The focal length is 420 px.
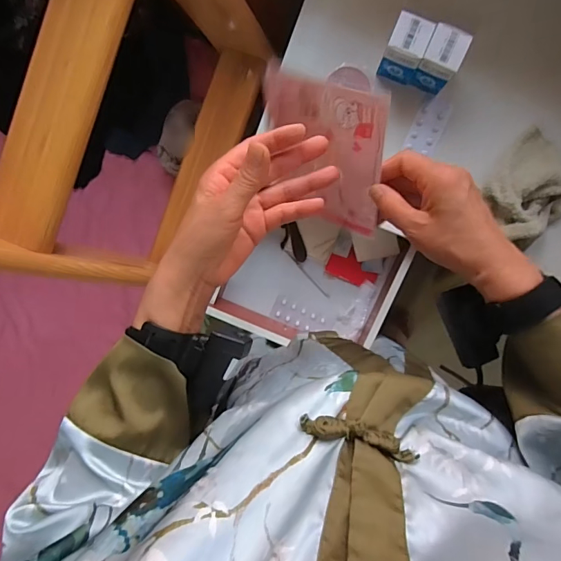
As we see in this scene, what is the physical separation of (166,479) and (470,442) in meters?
0.228

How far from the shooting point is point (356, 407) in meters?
0.304

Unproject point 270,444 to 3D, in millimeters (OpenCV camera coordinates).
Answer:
(-6, 101, 258)

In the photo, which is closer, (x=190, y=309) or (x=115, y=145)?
(x=190, y=309)

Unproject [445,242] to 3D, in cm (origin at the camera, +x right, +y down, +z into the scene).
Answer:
(12.8, -2.9, 32.6)

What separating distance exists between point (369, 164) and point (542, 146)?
0.361 metres

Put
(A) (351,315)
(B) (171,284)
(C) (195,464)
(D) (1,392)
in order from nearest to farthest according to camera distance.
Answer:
(C) (195,464), (B) (171,284), (A) (351,315), (D) (1,392)

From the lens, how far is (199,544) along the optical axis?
0.660 ft

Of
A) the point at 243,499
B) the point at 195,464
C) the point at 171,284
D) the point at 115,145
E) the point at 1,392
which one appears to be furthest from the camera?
the point at 1,392

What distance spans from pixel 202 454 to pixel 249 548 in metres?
0.070

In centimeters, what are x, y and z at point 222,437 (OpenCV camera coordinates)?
(-4.0, 10.9, 29.0)

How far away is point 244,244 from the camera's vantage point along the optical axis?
0.367 metres

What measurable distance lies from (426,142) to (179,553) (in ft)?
1.883

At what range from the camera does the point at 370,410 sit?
0.301 meters

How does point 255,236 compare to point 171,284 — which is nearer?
point 171,284

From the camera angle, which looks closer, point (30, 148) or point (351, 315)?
point (30, 148)

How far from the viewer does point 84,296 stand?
942 mm

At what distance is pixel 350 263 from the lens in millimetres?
702

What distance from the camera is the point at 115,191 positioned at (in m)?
0.893

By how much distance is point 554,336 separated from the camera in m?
0.300

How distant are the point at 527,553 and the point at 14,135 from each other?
1.760ft

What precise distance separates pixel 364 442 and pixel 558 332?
16.0 cm

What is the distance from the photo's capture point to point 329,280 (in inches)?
28.27
